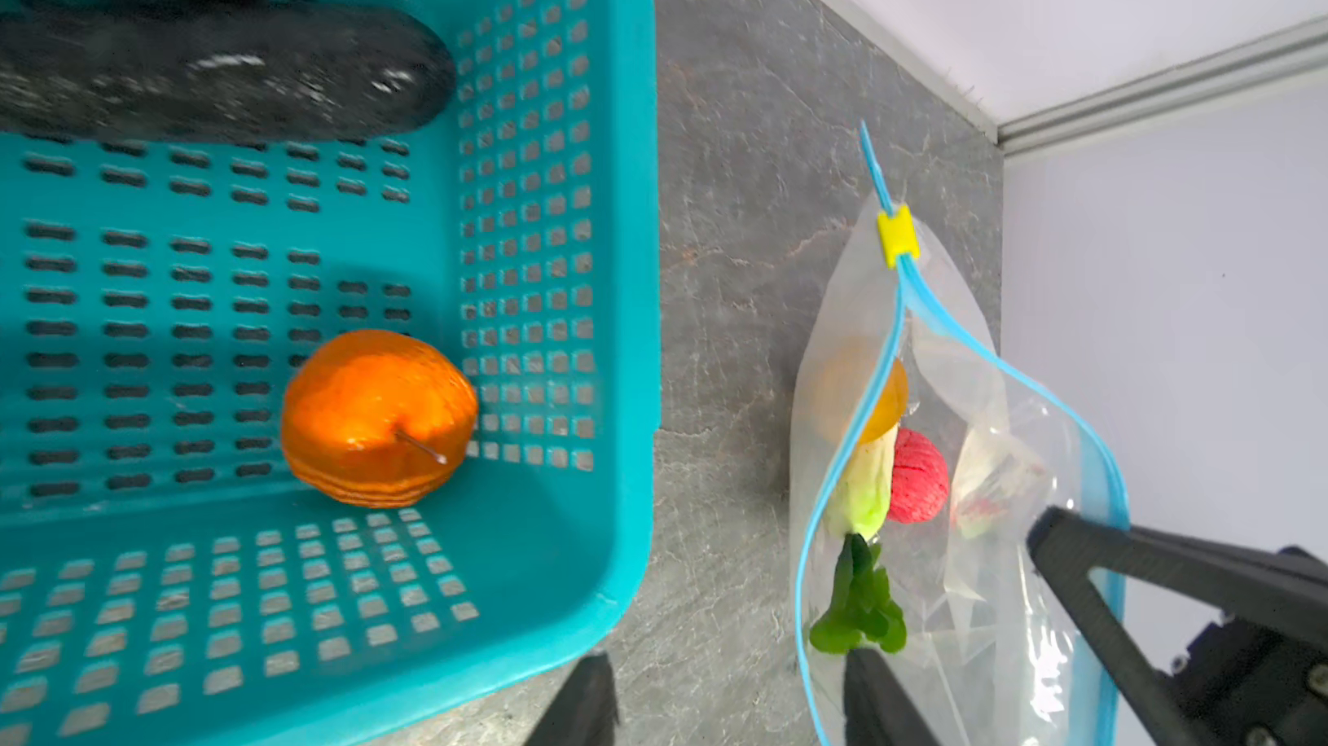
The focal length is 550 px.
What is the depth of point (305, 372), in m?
0.18
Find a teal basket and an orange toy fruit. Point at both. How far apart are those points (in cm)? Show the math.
Teal basket: at (186, 624), depth: about 14.2 cm
Orange toy fruit: at (381, 404), depth: about 18.3 cm
Difference across the image: about 5.7 cm
Depth difference = 18.3 - 14.2 = 4.1 cm
Straight-line distance = sqrt(difference across the image^2 + depth difference^2) = sqrt(5.7^2 + 4.1^2) = 7.0 cm
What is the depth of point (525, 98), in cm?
20.4
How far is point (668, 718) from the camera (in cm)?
31.7
